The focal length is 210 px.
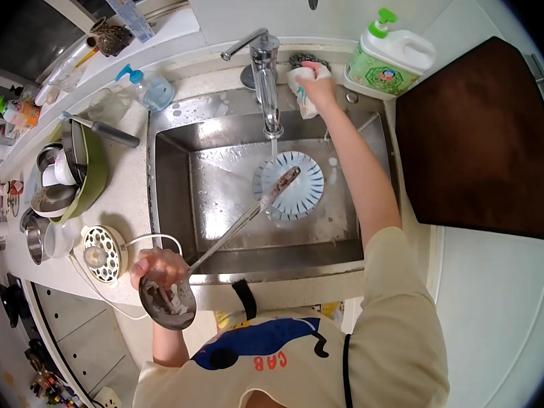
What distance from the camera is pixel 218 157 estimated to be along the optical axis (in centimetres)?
65.0

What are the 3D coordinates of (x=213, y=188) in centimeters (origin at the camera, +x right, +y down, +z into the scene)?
(-18.5, -5.1, 65.1)

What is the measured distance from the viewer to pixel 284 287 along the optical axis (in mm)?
434

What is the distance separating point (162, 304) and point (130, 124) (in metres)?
0.470

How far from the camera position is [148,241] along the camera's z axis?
1.468ft

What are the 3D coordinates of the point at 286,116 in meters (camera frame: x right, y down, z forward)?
(0.049, -0.289, 0.656)

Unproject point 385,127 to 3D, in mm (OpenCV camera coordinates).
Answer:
(286, -198, 451)

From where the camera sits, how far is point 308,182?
1.919 feet

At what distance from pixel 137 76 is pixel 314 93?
36.6 cm

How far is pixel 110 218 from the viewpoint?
44.2cm

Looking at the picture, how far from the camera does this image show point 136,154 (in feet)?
1.459

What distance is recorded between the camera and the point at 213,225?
66.2 centimetres

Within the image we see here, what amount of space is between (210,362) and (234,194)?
1.644 feet

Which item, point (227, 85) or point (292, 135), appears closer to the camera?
point (227, 85)

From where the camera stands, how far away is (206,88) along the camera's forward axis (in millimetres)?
444

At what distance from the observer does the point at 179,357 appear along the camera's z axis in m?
0.272

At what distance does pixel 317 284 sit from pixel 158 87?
61.1 cm

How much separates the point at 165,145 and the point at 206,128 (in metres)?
0.184

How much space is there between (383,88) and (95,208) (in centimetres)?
81.7
